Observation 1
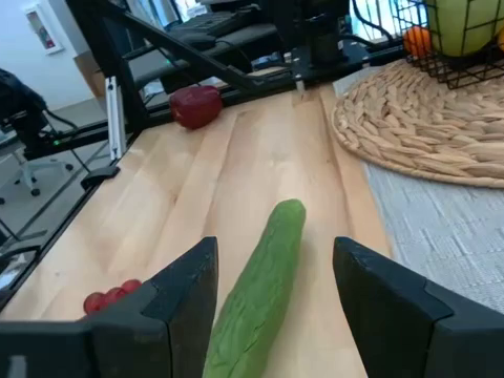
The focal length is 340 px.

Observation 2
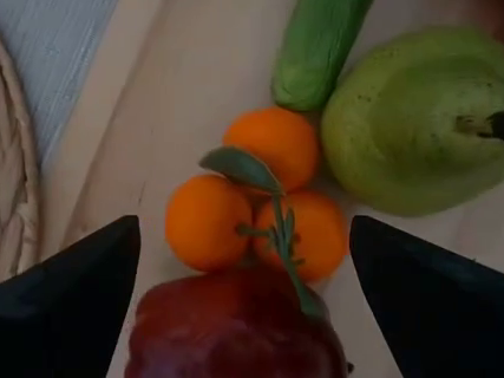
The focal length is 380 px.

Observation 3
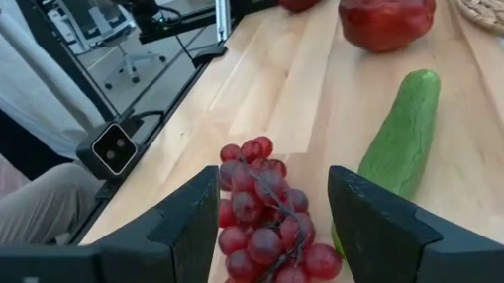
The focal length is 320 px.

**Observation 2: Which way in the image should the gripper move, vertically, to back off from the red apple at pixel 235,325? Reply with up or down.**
Up.

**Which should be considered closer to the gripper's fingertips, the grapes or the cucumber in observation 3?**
The grapes.

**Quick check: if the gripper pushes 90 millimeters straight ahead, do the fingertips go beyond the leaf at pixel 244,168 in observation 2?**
Yep.

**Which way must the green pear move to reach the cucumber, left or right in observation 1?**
Left.

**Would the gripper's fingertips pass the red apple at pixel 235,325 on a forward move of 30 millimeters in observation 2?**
Yep.

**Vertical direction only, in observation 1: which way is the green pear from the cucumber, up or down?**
Up.

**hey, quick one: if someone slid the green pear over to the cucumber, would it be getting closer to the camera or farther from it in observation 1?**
Closer.

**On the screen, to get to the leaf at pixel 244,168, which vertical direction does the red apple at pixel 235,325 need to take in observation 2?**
Up.

